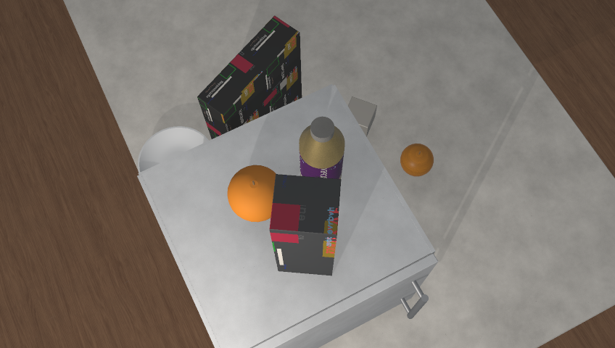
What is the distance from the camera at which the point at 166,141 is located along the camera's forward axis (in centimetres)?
127.0

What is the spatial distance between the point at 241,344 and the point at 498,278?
1.740ft

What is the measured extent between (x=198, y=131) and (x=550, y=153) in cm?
68.1

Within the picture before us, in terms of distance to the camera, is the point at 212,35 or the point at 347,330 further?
the point at 212,35

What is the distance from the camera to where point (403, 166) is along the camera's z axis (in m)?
1.224

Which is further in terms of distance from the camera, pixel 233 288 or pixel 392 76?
pixel 392 76

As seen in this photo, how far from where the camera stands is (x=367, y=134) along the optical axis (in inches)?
50.27

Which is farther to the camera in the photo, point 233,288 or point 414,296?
point 414,296

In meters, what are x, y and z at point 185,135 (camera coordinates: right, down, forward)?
(-0.237, -0.074, 1.270)

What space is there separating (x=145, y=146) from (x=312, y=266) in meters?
0.527

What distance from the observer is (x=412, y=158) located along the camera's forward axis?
120.8cm

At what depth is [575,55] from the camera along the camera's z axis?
7.740 ft

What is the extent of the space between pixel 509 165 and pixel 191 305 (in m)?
1.160

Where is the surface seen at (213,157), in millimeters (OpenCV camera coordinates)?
(-139, -24, 974)

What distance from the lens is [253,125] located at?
3.260 ft

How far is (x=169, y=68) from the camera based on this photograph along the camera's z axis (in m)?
1.344

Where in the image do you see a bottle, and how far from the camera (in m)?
(321,149), 0.836 m

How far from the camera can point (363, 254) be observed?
3.014 ft
